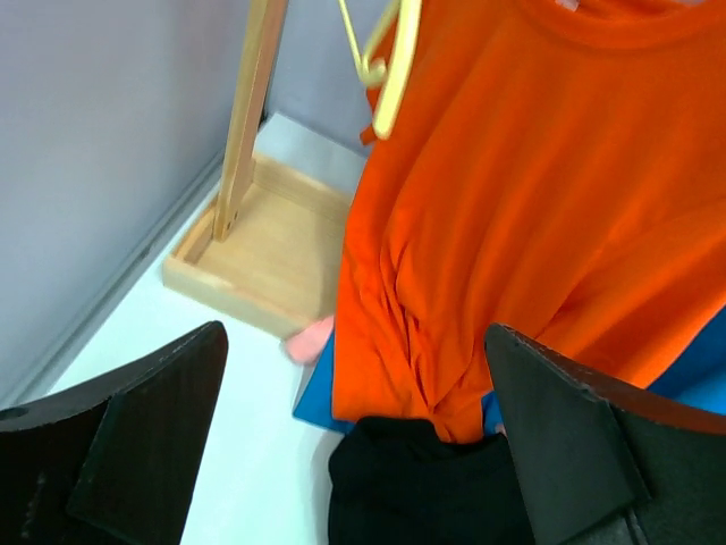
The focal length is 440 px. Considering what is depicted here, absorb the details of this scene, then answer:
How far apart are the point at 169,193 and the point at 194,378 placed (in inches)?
22.77

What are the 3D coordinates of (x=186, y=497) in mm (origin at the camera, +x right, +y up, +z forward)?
(-47, -58, 114)

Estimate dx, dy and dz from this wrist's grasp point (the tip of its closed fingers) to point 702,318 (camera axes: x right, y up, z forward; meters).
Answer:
(0.214, -0.007, 0.125)

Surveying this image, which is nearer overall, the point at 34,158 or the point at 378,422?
the point at 34,158

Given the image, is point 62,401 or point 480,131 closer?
point 62,401

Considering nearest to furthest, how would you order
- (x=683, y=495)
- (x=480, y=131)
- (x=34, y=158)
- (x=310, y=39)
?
(x=683, y=495) → (x=34, y=158) → (x=480, y=131) → (x=310, y=39)

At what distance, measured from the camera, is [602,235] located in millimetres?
324

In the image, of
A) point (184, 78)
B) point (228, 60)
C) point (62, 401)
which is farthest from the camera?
point (228, 60)

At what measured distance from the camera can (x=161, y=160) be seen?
1.847 ft

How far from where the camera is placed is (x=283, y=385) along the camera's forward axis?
540 mm

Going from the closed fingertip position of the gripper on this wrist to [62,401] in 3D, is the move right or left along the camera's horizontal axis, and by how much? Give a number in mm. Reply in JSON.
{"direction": "left", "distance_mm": 54}

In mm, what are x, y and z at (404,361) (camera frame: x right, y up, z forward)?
(46, -99, 515)

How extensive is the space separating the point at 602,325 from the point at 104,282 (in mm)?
546

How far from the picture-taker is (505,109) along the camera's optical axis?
0.386m

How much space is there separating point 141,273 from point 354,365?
0.295 meters

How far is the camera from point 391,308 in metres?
0.547

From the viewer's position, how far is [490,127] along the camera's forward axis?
400 millimetres

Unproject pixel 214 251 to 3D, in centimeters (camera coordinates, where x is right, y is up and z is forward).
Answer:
(-20.3, 3.4, 59.9)

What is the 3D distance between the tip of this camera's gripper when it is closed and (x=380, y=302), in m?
0.405

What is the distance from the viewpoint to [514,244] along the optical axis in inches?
15.94

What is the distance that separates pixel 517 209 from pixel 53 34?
38.1cm

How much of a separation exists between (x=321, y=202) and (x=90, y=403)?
0.622 metres

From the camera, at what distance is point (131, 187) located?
52.0 centimetres

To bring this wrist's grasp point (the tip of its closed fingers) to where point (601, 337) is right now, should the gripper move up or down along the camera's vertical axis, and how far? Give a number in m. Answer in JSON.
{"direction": "down", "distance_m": 0.028}

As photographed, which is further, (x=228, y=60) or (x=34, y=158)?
(x=228, y=60)

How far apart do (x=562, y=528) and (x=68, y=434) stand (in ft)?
0.320

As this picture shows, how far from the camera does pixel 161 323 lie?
0.529 m
